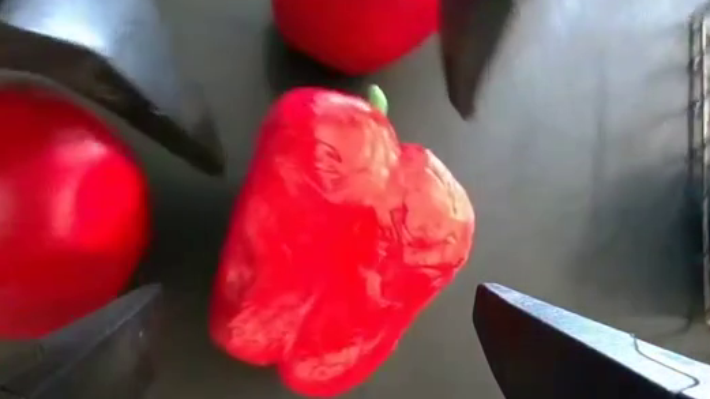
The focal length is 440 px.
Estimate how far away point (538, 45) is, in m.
0.21
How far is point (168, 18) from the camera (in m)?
0.18
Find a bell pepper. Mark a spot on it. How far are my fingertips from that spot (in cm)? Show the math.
Where the fingertips would meet: at (335, 312), depth ≈ 10.9 cm
Bell pepper: at (331, 236), depth ≈ 9.7 cm
Forward = object depth - fingertip depth = 9.7 - 10.9 = -1.2 cm
Right of the fingertips ≈ -0.2 cm
Down from the fingertips ≈ -1.9 cm
Distance = √(forward² + right² + down²) = √((-1.2)² + (-0.2)² + (-1.9)²) = 2.3 cm
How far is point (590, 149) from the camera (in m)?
0.20
